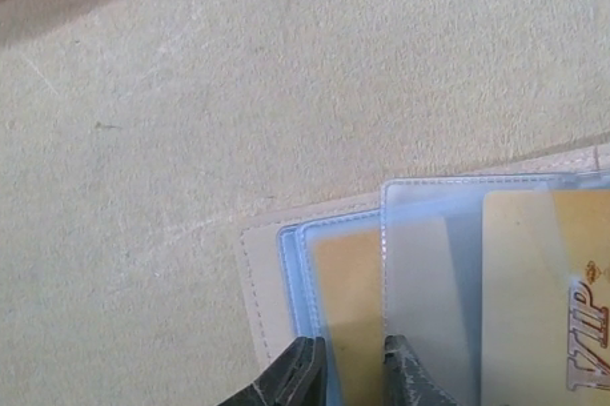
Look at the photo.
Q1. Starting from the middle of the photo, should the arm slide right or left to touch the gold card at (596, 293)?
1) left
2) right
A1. 2) right

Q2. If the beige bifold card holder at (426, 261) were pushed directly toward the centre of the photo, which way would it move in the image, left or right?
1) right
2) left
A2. 2) left

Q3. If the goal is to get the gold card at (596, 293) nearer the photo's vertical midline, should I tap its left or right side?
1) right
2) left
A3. 1) right

